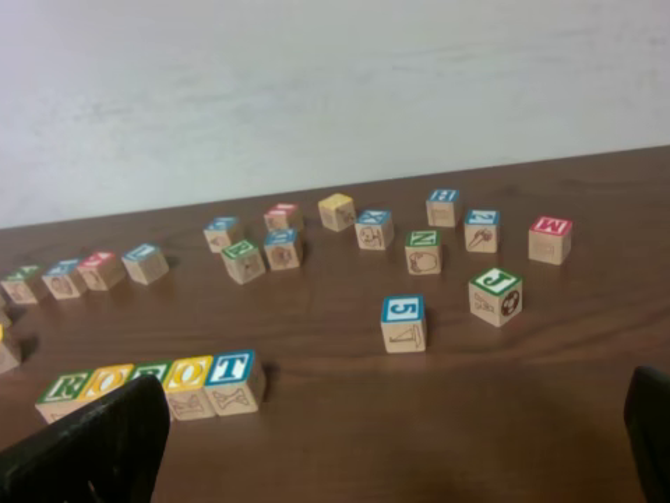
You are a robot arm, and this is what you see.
Query: Fingertips: closer than 10 cm to the blue-lettered cube at <235, 382>?
Result: No.
Query: How far does the block at <496, 287> sit from the gripper fingertips?
Result: Around 25.9 cm.
